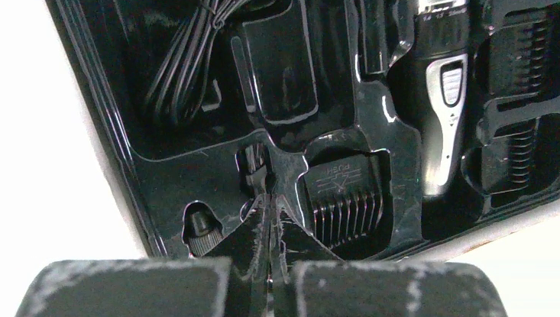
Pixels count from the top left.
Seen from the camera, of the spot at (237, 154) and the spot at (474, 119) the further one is the spot at (474, 119).
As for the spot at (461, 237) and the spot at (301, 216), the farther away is the spot at (461, 237).
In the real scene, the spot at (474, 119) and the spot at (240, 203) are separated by fourteen centimetres, point to point.
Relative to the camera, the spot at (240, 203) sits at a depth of fifteen centimetres.
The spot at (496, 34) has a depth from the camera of seventeen centimetres.
